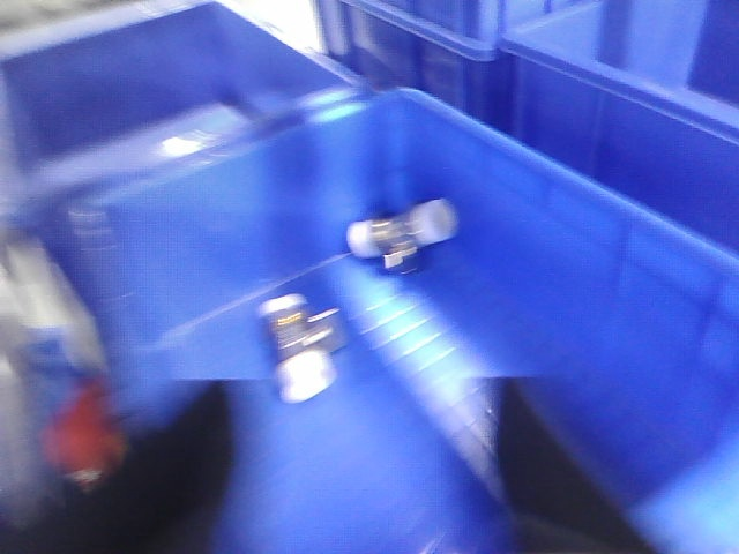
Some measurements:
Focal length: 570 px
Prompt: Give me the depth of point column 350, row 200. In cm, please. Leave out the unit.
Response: 56.0

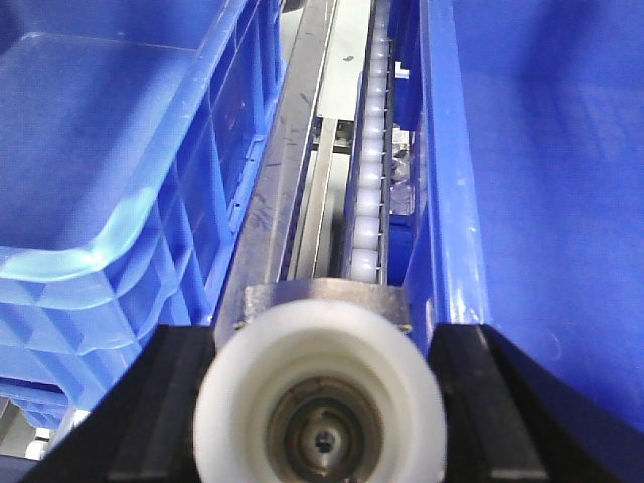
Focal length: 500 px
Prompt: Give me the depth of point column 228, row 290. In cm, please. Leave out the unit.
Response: 33.2

